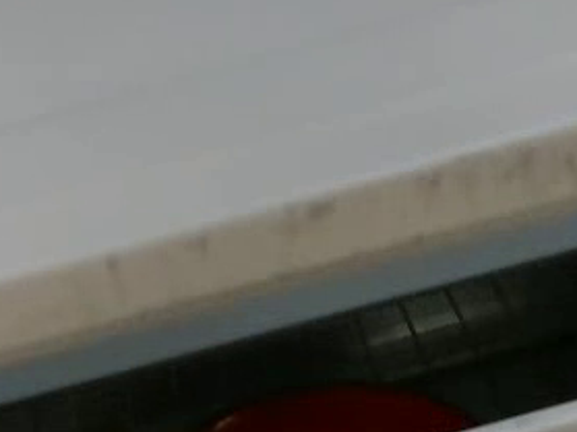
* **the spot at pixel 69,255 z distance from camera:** 0.23 m
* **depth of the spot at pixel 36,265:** 0.23 m
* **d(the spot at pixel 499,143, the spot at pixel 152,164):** 0.07 m
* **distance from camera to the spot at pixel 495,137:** 0.24 m
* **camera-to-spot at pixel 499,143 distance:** 0.23 m
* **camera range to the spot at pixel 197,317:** 0.24 m
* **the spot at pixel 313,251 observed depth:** 0.24 m
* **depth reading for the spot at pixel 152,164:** 0.25 m
